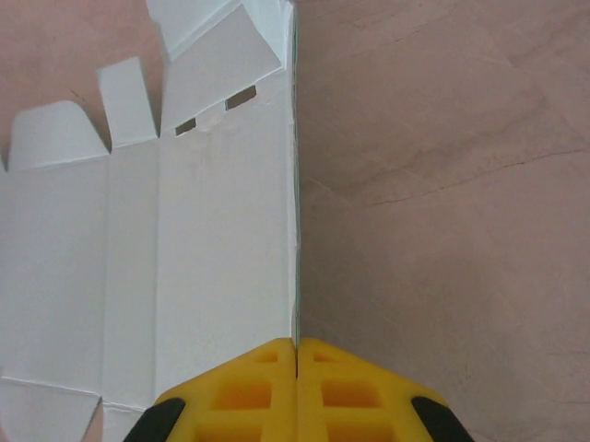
| the spot at 362,180 z distance from camera | 6.5in |
| dist the spot at 500,66 to the paper box at 184,239 | 6.3in |
| the paper box at 184,239 range from camera | 7.0in |
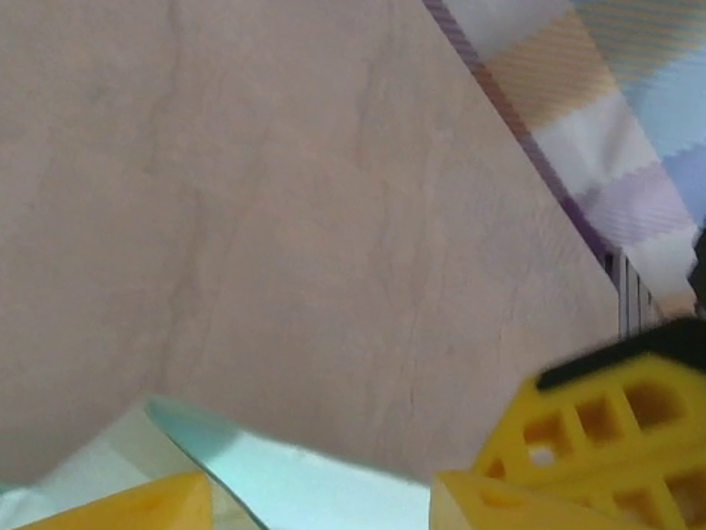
| the spot at 559,94 z distance from camera | 22.3in |
| dist the spot at 264,276 to the spot at 546,77 | 16.4in |
| the spot at 410,61 range from camera | 16.5in |
